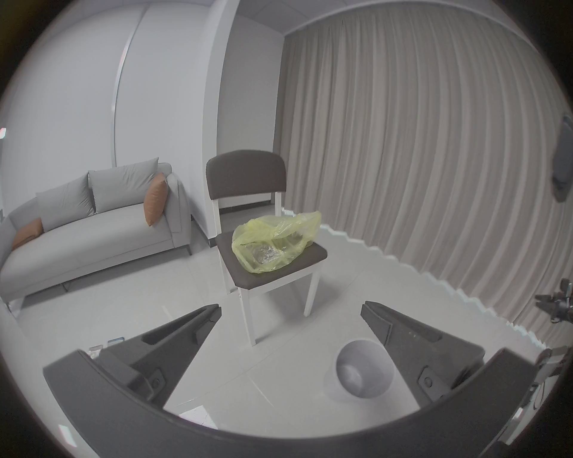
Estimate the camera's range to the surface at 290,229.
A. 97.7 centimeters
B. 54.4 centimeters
B

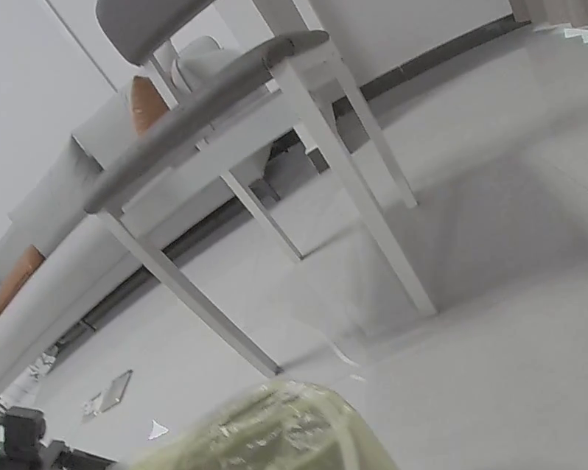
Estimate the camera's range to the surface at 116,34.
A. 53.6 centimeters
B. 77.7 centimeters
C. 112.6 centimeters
B

